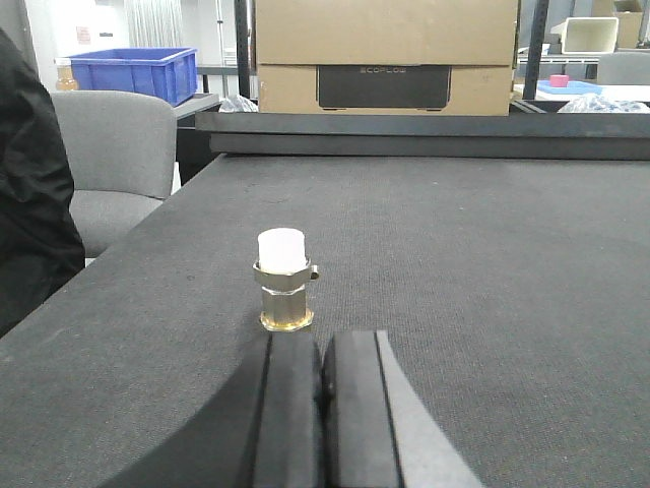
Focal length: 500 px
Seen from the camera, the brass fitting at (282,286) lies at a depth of thirteen inches.
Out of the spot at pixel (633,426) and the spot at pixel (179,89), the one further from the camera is the spot at pixel (179,89).
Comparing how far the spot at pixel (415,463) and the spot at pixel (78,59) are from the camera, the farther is the spot at pixel (78,59).
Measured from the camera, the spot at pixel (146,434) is twelve inches away.
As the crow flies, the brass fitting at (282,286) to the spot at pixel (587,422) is eight inches.
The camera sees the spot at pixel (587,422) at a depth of twelve inches.
